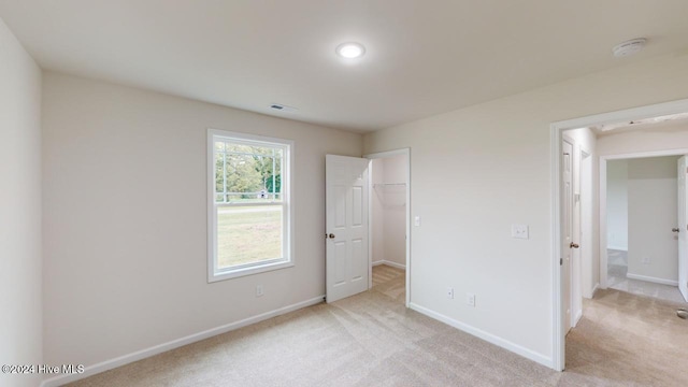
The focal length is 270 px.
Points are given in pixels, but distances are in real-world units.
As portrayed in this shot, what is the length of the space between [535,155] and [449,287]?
5.62 feet

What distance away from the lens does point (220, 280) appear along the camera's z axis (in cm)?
301

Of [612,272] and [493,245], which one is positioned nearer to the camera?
[493,245]

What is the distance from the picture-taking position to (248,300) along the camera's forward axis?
321 centimetres

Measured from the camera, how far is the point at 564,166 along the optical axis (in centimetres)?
273

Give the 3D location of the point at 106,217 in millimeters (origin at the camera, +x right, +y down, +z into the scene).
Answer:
(-2083, 213, 2377)

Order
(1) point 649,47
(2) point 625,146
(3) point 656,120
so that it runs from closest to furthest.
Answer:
(1) point 649,47 → (3) point 656,120 → (2) point 625,146

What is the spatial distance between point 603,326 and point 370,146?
3613mm

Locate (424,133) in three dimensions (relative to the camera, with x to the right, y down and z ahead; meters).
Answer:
(1.03, -0.77, 3.49)

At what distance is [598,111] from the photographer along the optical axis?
217 centimetres

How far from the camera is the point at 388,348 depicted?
8.79 ft

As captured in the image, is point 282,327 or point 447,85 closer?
point 447,85

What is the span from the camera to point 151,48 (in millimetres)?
1799

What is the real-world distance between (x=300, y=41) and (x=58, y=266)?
8.51 ft

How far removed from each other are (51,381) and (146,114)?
7.61 ft

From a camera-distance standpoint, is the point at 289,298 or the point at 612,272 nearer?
the point at 289,298

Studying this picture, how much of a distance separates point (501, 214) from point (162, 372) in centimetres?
347

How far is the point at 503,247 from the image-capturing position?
275 cm

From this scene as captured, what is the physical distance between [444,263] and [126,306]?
130 inches

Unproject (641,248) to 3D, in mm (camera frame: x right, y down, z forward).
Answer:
(5130, 956, 4668)

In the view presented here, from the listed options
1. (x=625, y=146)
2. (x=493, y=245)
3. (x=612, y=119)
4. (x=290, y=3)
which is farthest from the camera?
(x=625, y=146)

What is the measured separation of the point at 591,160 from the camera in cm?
391

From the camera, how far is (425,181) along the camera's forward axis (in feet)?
11.4
